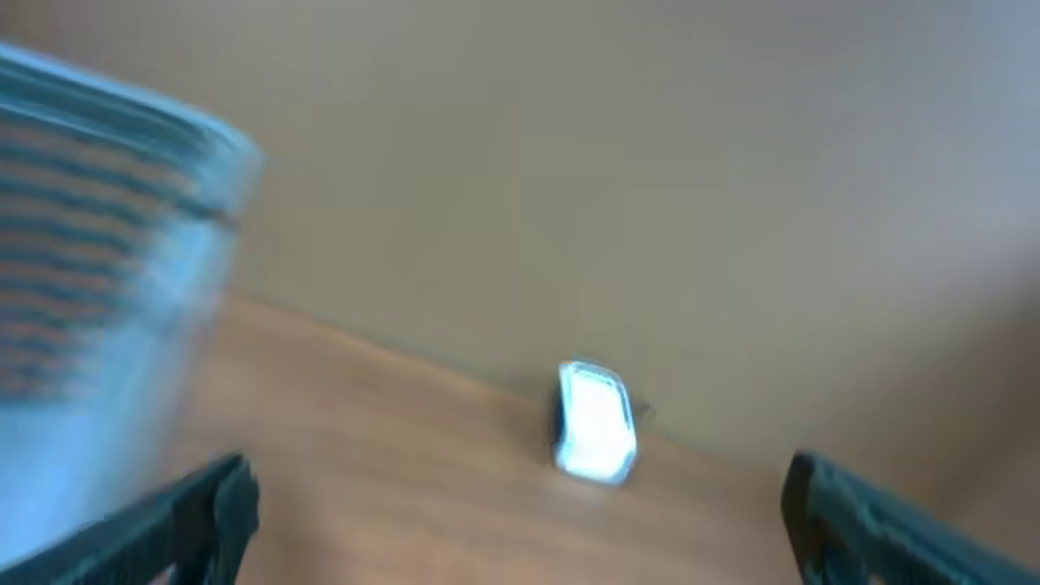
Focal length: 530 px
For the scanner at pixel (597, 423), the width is 9.8 cm.
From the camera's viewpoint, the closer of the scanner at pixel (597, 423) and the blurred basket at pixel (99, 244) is the blurred basket.
